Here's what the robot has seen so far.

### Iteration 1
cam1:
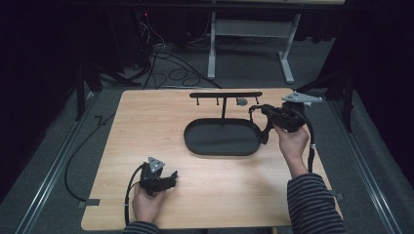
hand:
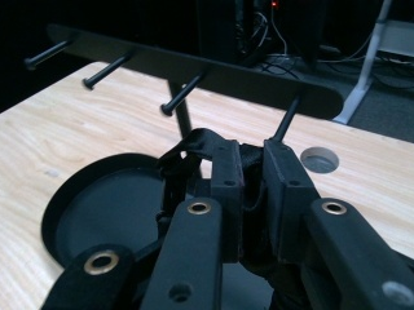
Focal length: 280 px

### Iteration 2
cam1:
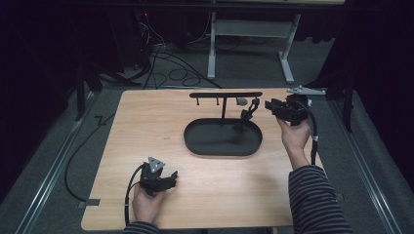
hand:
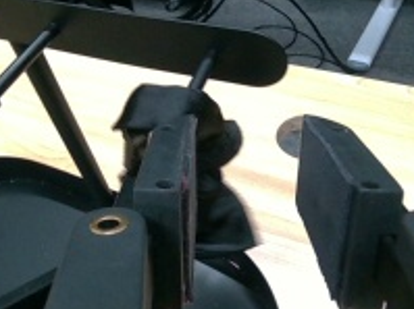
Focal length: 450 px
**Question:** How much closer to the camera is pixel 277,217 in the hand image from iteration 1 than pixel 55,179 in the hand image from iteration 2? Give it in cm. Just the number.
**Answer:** 26.3

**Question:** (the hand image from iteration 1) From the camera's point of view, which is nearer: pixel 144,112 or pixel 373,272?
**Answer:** pixel 373,272

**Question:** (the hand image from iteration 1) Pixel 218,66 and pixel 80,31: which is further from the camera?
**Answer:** pixel 80,31

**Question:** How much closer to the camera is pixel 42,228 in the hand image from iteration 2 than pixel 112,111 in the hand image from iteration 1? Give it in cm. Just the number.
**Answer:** 16.9

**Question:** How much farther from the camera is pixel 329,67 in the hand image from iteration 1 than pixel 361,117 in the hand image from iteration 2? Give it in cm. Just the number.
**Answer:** 132.1

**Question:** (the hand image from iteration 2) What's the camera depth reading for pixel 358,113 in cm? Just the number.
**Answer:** 37.2

